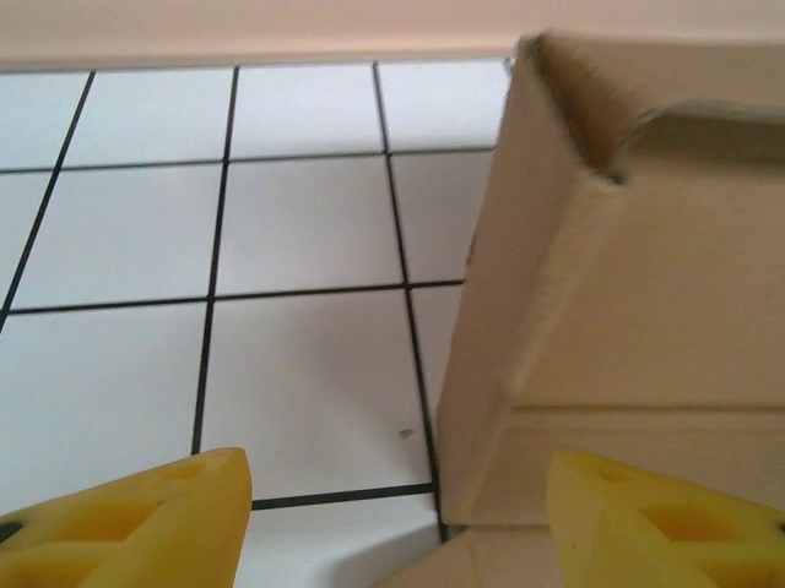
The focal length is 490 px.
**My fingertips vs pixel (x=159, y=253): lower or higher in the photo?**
lower

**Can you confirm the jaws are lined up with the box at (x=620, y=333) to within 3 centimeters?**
no

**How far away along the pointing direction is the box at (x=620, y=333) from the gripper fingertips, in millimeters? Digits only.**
14

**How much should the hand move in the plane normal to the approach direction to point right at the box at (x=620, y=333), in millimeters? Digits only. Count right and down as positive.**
44, -23

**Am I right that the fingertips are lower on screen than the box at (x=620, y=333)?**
yes

